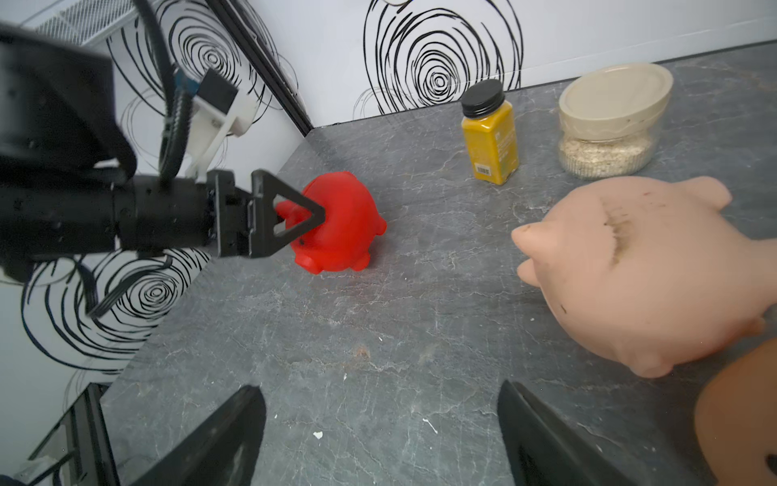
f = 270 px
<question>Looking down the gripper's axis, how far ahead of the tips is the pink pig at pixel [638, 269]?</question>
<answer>5.9 cm.</answer>
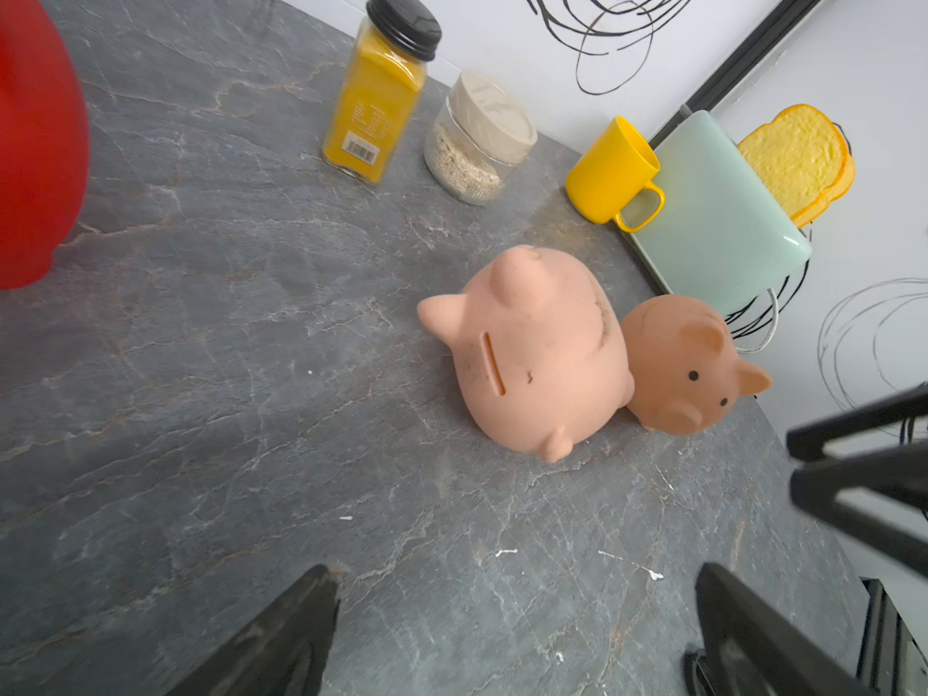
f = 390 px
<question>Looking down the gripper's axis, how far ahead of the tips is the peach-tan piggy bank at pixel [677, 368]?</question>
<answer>19.6 cm.</answer>
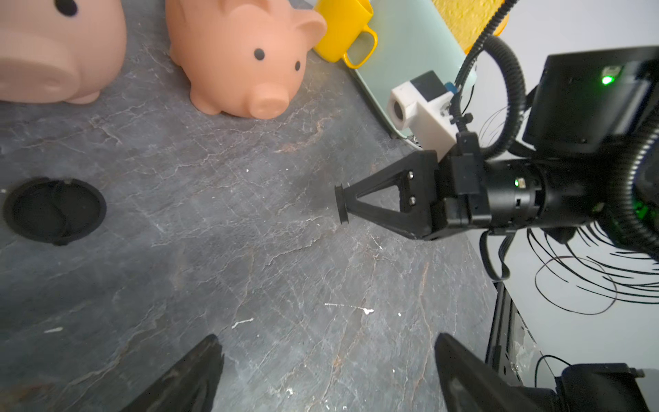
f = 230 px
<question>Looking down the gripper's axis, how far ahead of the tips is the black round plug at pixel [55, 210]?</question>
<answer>4.8 cm.</answer>
